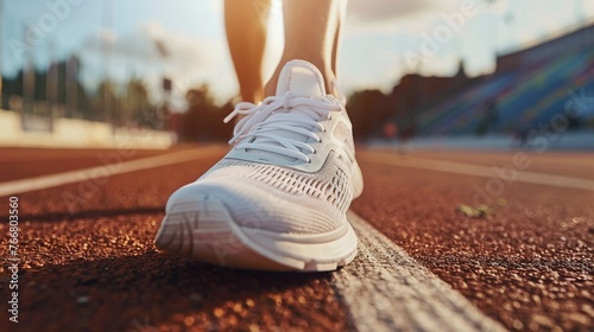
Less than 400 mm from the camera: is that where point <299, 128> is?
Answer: No
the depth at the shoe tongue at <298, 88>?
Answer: About 21.8 in
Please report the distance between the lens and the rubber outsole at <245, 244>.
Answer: About 16.9 in
